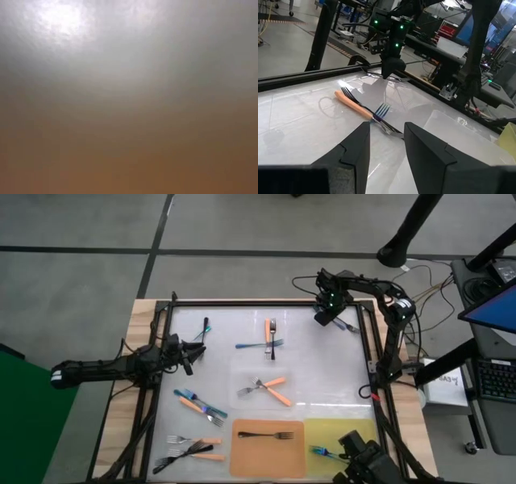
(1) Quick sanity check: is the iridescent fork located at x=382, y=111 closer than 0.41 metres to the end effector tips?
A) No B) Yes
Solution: B) Yes
